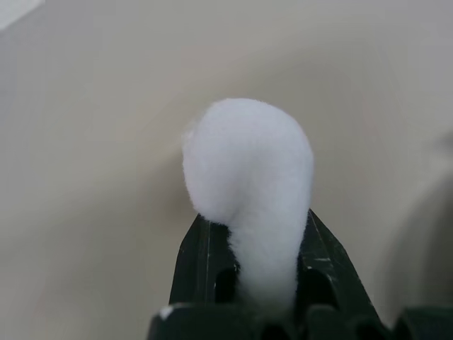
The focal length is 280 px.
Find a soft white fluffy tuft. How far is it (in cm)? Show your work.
Position in the image: (248, 164)
Edges: (192, 201), (306, 213)
Span in the image = sqrt((306 - 192)**2 + (213 - 201)**2) = 115 px
Physical span ~ 2.8 cm
Depth = focal length * physical span / span in the image = 280 * 2.8 / 115 = 6.8 cm
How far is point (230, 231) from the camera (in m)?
0.066
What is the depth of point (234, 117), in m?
0.065
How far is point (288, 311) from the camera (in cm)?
6.3
